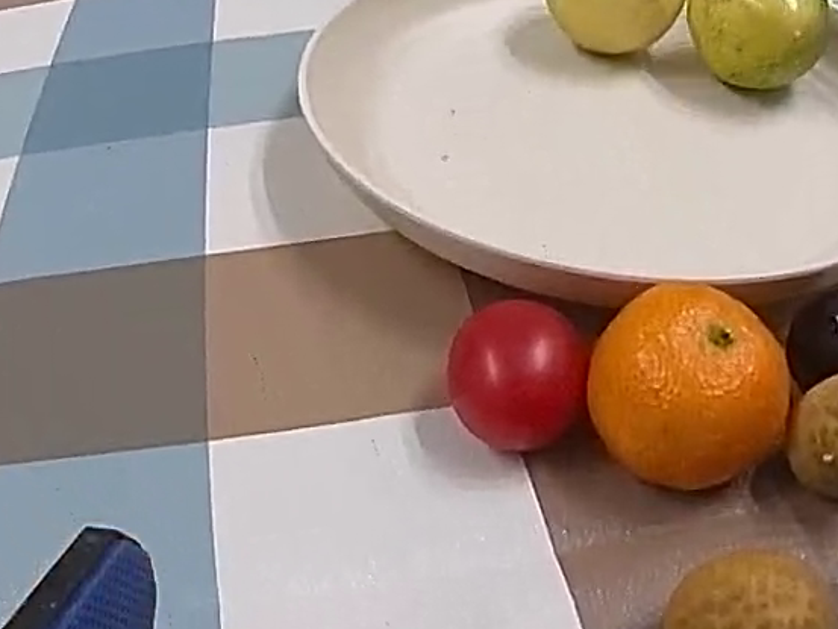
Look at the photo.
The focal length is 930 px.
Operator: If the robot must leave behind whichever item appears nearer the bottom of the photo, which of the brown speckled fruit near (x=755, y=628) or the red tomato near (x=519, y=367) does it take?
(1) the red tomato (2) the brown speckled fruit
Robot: (1)
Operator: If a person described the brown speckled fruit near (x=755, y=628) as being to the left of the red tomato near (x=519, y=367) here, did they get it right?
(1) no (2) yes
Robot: (1)
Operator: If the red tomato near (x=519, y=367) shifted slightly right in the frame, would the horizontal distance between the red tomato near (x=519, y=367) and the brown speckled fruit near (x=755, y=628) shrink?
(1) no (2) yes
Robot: (2)
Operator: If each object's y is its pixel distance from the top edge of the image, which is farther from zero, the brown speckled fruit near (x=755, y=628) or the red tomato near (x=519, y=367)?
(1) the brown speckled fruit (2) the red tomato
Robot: (1)
